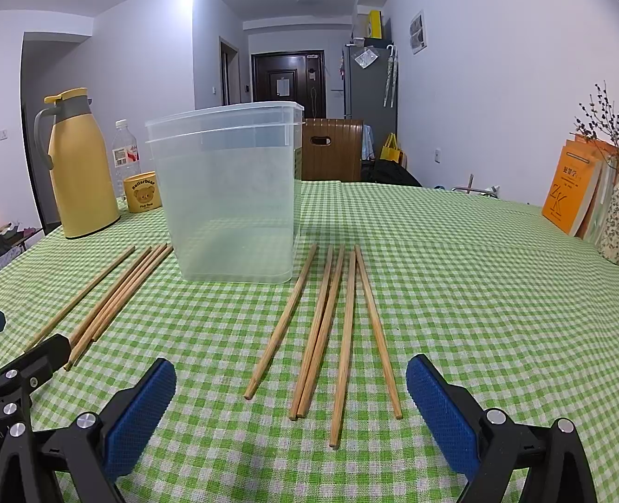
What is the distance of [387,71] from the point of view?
2.536 m

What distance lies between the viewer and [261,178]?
0.244 meters

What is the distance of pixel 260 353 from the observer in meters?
0.207

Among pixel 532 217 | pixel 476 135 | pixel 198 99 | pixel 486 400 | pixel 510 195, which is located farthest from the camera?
pixel 198 99

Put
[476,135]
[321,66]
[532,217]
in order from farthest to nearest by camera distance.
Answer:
[321,66] > [476,135] > [532,217]

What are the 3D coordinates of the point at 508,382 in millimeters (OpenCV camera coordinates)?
(159, 96, 166)

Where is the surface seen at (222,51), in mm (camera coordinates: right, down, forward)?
(-1074, -2670, 2968)

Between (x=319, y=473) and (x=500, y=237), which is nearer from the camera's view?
(x=319, y=473)

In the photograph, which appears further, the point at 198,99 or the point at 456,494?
the point at 198,99

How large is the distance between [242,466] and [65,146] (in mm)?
599

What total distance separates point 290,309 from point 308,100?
15.616 ft

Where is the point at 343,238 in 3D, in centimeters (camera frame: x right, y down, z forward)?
(4.7, -1.8, 39.5)

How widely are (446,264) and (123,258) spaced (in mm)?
443

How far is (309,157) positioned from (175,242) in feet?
3.648

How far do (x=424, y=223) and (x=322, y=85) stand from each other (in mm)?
4549

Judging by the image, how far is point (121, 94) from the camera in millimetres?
2223

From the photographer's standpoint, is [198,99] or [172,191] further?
[198,99]

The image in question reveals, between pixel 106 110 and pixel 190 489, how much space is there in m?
3.519

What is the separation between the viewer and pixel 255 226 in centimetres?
26.8

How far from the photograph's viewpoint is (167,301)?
26.6cm

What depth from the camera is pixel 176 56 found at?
2096 millimetres

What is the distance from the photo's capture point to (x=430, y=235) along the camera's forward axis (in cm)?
41.6

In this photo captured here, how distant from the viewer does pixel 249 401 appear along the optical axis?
0.542 ft
